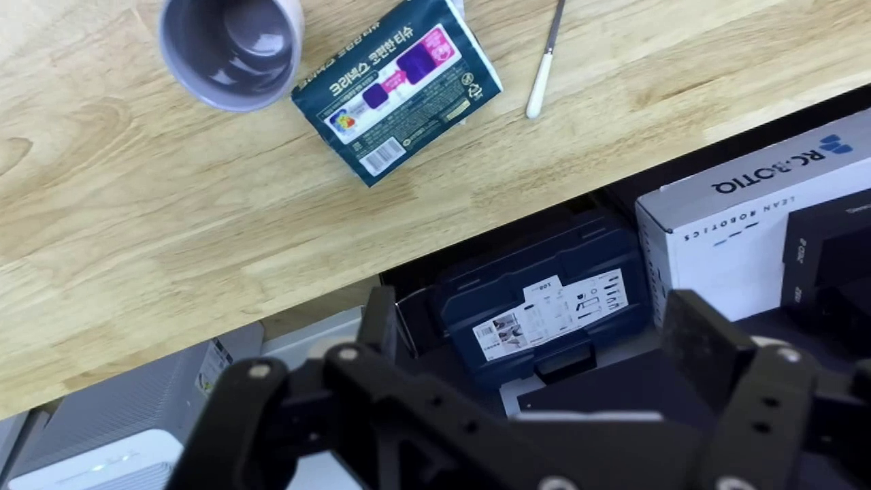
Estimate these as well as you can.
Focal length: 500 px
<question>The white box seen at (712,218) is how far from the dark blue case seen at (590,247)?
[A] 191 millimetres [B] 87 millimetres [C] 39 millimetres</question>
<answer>[A] 191 millimetres</answer>
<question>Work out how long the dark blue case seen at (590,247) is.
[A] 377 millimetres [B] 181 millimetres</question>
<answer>[A] 377 millimetres</answer>
